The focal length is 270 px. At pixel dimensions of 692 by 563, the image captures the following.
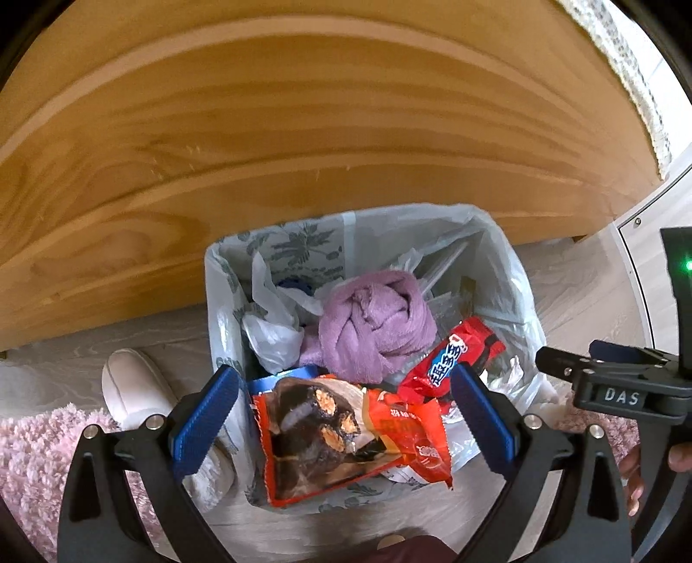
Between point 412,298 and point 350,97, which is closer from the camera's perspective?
point 350,97

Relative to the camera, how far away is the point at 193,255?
7.28 inches

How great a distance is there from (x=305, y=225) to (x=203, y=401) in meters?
0.14

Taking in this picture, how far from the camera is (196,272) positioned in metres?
0.21

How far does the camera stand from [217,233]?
0.557ft

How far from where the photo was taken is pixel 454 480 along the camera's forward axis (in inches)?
12.63

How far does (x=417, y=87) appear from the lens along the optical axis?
9.6cm

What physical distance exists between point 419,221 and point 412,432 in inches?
6.48

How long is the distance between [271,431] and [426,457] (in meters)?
0.10

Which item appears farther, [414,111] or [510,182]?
[510,182]

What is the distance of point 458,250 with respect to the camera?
0.25 meters

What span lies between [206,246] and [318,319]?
104 millimetres

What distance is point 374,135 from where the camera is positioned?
124 mm

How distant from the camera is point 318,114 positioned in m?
0.10

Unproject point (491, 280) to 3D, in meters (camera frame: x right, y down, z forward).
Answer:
(0.146, -0.012, 0.235)

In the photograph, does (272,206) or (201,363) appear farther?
(201,363)

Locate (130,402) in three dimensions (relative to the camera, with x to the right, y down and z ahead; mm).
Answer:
(-258, 133, 224)

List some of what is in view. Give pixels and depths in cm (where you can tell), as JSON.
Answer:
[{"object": "orange snack wrapper", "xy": [346, 438], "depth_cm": 14.8}, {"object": "pale translucent bin liner", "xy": [225, 277], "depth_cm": 17.5}, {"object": "knotted purple cloth", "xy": [376, 325], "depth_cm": 17.6}, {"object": "red snack packet", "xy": [450, 360]}, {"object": "tall honey-coloured wooden panel", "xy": [303, 121], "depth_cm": 10.6}]
